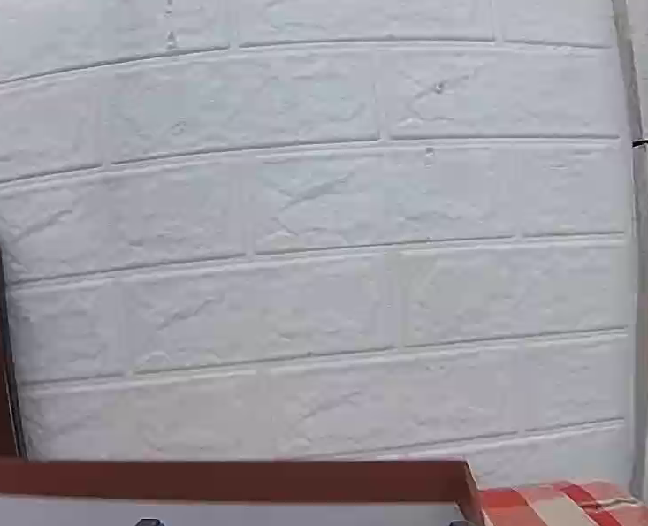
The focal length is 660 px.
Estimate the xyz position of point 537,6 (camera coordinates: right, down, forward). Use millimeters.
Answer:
(163, -203, 463)

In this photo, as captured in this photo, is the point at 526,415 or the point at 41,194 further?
the point at 526,415

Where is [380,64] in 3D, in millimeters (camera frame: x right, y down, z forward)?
(40, -142, 451)

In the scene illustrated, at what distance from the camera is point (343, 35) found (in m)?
0.448

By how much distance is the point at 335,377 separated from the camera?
0.456 metres

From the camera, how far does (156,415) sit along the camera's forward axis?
0.442 metres

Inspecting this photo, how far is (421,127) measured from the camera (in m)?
0.456

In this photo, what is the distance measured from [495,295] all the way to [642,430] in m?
0.172

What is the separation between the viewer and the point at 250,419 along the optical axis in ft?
1.476

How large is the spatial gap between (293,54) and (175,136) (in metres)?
0.099

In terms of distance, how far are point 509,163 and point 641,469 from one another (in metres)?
0.270

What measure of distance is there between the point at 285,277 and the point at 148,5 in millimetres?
219

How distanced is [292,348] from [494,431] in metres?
0.166

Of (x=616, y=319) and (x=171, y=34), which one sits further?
(x=616, y=319)

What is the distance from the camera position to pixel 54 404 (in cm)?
43.2

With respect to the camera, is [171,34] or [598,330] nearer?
[171,34]

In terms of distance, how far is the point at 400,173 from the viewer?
456 millimetres

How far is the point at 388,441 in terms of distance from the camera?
0.462m

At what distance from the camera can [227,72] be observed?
17.31 inches

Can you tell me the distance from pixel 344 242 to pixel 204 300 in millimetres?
103

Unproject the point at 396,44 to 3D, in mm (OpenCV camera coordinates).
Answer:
(52, -158, 452)
